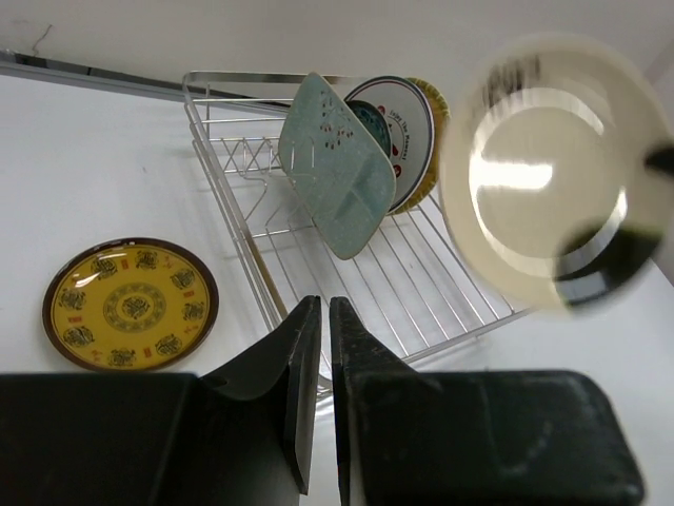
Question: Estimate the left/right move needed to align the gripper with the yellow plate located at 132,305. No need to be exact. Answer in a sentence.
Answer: The lateral offset of the yellow plate located at 132,305 from the gripper fingertips is 20 cm to the left.

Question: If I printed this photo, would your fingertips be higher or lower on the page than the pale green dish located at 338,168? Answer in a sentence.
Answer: In the photo, the fingertips appear lower than the pale green dish located at 338,168.

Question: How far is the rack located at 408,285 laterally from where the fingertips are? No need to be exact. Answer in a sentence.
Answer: In the left-right direction, the rack is displaced from the claw by 10 cm to the right.

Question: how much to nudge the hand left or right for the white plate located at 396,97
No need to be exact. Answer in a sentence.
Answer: Taken left-right from the claw, the white plate located at 396,97 is located 8 cm to the right.

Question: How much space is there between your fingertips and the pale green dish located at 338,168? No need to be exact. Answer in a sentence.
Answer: From the fingertips, the distance to the pale green dish located at 338,168 comes to 34 cm.

